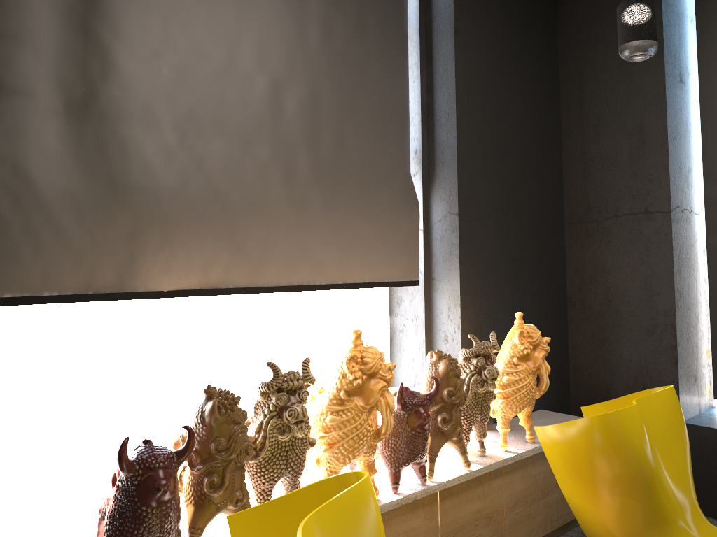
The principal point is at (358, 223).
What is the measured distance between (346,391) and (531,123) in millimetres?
2387

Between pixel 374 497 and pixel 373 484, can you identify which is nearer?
pixel 374 497

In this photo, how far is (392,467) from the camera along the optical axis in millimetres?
2414

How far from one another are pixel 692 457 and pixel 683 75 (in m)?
2.28

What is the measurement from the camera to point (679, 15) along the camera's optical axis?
12.7 ft

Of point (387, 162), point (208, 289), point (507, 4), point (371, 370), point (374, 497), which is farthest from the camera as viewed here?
point (507, 4)

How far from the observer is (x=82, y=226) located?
2270 mm

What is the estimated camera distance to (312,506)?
1694 millimetres

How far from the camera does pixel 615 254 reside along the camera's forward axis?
12.6 feet

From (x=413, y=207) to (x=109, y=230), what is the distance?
1.67 meters

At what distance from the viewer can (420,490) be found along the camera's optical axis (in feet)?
8.02

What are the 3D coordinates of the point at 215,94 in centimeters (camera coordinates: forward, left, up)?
(266, 62, 56)

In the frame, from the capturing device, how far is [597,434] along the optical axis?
2285 mm

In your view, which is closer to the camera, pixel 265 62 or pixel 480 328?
pixel 265 62

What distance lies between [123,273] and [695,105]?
11.7 feet

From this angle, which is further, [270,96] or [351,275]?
[351,275]

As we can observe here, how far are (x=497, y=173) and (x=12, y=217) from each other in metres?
2.53

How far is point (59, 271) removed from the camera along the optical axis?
221cm

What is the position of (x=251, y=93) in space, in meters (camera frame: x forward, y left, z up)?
(2.79, 0.48, 0.59)

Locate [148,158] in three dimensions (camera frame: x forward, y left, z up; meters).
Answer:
(2.42, 0.82, 0.26)

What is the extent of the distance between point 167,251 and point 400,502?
1331 mm

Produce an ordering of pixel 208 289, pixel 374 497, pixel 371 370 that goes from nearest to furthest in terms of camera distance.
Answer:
pixel 374 497, pixel 371 370, pixel 208 289

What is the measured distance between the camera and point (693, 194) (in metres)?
3.86
